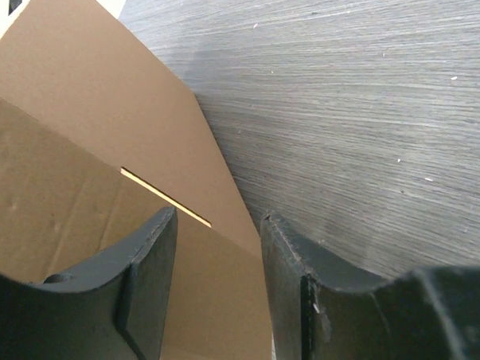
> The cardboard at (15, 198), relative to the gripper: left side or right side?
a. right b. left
b
